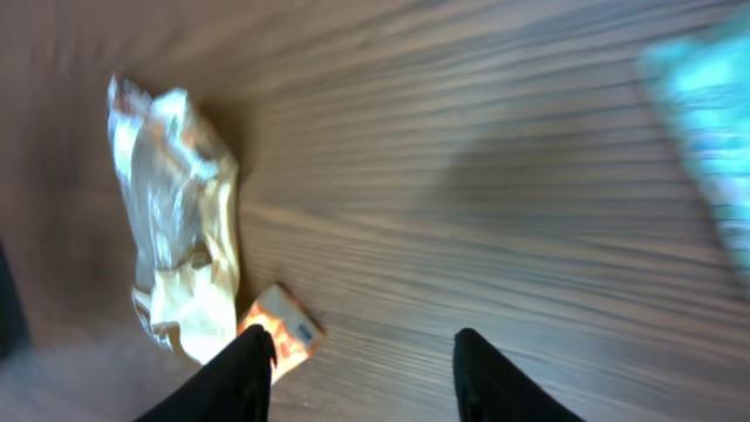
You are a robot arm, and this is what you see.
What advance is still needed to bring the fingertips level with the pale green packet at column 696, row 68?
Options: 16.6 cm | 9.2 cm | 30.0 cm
9.2 cm

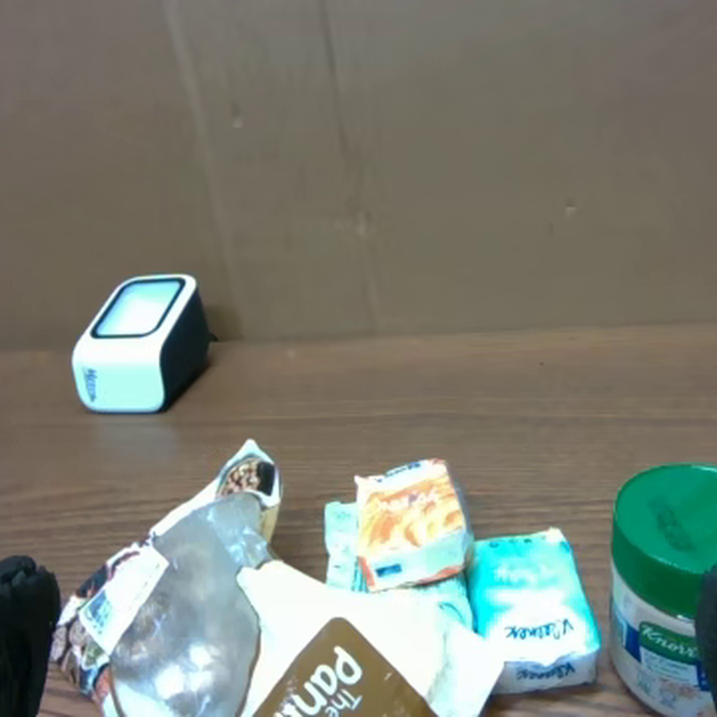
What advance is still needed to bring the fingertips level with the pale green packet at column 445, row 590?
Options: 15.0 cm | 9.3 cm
15.0 cm

